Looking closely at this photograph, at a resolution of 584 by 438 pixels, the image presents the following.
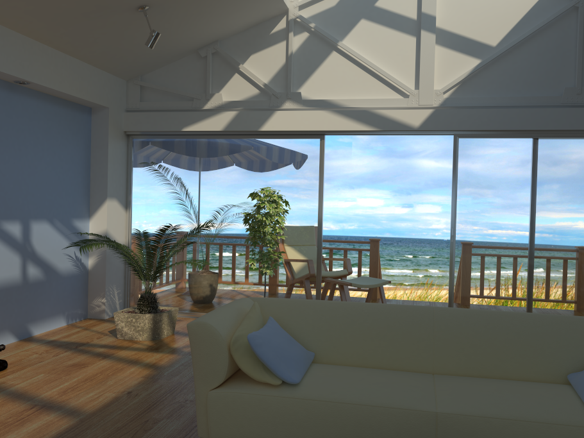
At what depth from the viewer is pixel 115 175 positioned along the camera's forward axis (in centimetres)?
606

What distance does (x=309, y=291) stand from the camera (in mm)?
5895

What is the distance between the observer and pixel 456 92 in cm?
553

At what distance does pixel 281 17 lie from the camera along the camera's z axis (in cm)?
589

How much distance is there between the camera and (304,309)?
341cm

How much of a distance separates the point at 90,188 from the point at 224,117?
158cm

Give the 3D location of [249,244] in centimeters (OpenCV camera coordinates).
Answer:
(-40, 24, 544)

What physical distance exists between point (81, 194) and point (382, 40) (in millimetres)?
3413

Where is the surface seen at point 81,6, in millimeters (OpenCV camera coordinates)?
(-1654, -1669, 4476)

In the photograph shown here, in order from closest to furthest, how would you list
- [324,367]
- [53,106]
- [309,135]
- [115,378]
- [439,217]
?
[324,367] → [115,378] → [53,106] → [309,135] → [439,217]

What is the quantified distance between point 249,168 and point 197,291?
1.44m

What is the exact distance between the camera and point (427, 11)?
217 inches

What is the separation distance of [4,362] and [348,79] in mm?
3959

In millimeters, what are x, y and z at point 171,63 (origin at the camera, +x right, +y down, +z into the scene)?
(-1305, -1687, 6161)

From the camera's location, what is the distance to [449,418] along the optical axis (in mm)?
2517

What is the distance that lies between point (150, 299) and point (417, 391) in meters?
3.08

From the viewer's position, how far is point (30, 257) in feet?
16.6

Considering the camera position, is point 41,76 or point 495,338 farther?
point 41,76

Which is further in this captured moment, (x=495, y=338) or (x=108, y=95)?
(x=108, y=95)

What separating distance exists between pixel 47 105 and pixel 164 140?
1.32 metres

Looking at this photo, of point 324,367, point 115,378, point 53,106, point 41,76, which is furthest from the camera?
point 53,106

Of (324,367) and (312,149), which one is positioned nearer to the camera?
(324,367)

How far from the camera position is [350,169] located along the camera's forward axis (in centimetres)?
1221
